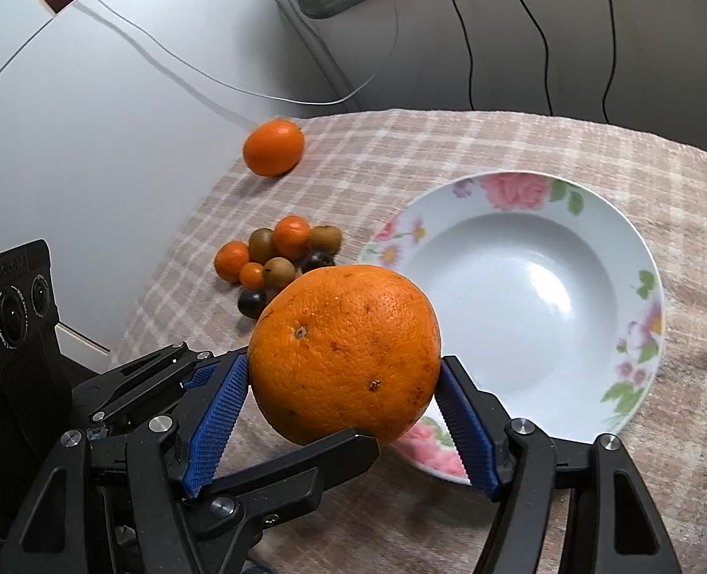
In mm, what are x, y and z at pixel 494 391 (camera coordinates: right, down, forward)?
(73, 54, 154)

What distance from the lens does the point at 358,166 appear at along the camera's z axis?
31.4 cm

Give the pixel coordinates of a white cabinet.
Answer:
[68, 123]

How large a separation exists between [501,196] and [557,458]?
16.5cm

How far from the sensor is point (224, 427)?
87mm

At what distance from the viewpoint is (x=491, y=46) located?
0.309 m

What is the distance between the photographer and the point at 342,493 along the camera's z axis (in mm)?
161

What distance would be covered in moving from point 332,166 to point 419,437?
0.281 meters

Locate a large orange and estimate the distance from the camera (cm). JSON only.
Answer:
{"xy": [341, 343], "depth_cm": 9.9}

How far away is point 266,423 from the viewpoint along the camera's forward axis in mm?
206

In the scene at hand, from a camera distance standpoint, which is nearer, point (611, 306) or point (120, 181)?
point (611, 306)

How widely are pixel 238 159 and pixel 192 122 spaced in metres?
0.096

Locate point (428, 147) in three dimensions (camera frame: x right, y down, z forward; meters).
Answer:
(0.071, -0.130, 0.285)

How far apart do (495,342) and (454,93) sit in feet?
1.345

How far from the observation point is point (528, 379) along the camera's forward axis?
0.149 m

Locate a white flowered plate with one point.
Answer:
(652, 279)

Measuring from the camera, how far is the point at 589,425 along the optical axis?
0.345ft

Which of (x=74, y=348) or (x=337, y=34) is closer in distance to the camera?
(x=74, y=348)

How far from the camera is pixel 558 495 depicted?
4.39 inches

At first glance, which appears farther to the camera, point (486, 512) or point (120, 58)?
point (120, 58)
